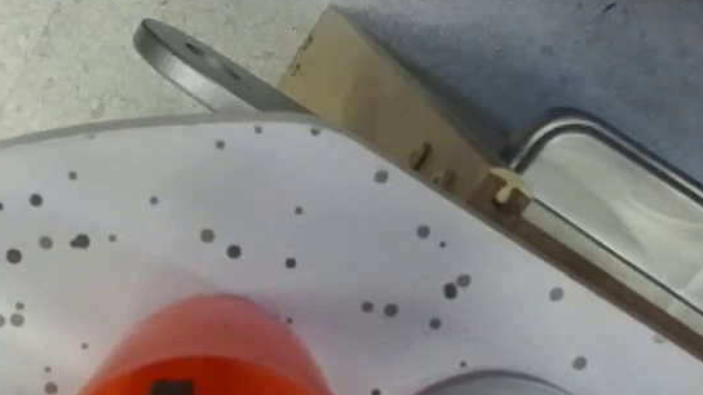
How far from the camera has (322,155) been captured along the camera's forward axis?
0.193m

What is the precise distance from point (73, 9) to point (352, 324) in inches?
23.47

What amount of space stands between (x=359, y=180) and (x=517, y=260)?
38 millimetres

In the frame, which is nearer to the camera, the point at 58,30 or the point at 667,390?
the point at 667,390

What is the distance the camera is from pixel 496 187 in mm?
213

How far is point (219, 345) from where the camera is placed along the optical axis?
0.164 m

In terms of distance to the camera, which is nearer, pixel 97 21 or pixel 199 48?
pixel 199 48

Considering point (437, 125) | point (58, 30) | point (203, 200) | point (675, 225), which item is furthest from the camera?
point (58, 30)

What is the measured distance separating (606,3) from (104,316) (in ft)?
2.119

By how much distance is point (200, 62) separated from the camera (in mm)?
320

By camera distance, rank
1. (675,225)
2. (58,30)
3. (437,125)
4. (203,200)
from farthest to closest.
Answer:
(58,30) → (675,225) → (437,125) → (203,200)

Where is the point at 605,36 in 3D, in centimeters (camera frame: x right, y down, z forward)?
(19.7, -12.4, 77.4)

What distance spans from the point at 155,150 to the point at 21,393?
0.063 metres

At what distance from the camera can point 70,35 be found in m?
0.738

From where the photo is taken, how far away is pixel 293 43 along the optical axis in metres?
0.754

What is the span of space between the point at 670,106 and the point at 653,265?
47.6 cm

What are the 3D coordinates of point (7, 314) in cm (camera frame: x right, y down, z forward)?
(-7.3, 2.5, 19.6)

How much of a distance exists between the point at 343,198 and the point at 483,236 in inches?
1.21

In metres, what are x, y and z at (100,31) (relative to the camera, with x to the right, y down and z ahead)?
(-0.194, -0.127, 0.739)

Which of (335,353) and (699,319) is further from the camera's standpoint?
(699,319)

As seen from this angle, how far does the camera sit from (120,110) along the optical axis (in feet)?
2.476

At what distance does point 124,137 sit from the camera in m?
0.189

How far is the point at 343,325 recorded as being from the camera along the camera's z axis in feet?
0.664
